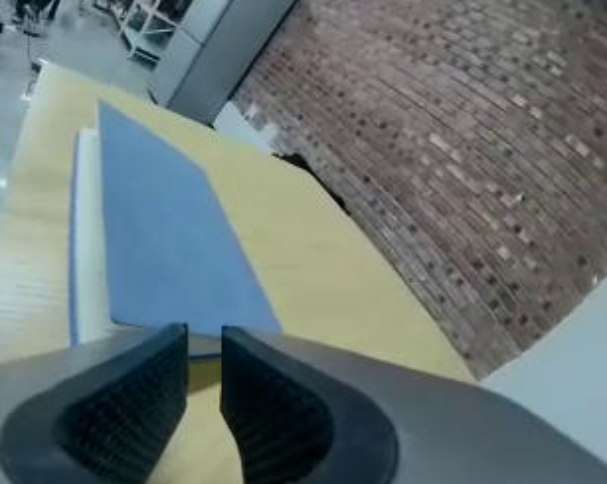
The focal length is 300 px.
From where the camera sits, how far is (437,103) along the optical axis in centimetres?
714.6

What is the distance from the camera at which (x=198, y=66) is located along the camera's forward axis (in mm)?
9110

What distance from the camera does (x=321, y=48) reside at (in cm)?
896.2

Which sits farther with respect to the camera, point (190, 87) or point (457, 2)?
point (190, 87)

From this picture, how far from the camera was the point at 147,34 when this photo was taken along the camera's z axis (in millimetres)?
11915

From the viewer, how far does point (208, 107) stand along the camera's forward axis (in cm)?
1081.1

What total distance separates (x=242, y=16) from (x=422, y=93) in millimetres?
6701

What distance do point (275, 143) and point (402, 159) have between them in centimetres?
439.8

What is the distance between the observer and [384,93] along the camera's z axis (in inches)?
310.88

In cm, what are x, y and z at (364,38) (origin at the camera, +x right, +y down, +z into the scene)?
(224.4, -602.5, 810.0)

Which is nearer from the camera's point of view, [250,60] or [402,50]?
[402,50]

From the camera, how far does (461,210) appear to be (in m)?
6.991

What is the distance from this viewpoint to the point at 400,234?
25.534 ft

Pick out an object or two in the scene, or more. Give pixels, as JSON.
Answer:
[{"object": "notebook", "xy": [157, 222]}]

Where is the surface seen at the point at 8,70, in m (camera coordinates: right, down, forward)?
(-8.274, -4.769, 4.802)

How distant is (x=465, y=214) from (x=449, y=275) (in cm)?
140.5

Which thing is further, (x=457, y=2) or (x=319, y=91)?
(x=319, y=91)

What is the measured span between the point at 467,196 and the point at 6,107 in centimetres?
1138.7
